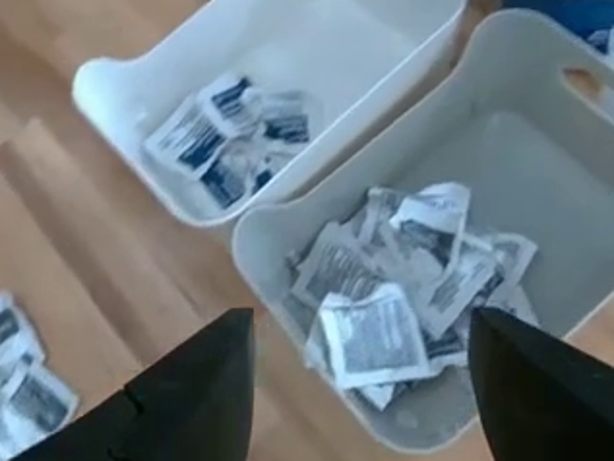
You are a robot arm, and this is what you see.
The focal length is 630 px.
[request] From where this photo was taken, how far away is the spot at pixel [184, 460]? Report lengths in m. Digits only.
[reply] 0.07
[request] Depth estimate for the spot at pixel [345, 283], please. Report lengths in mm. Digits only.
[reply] 338
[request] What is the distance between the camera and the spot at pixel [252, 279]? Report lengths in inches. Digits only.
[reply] 12
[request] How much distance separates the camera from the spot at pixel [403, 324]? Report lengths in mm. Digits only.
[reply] 313
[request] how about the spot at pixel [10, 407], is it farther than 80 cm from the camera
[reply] no
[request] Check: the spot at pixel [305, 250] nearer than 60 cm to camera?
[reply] yes
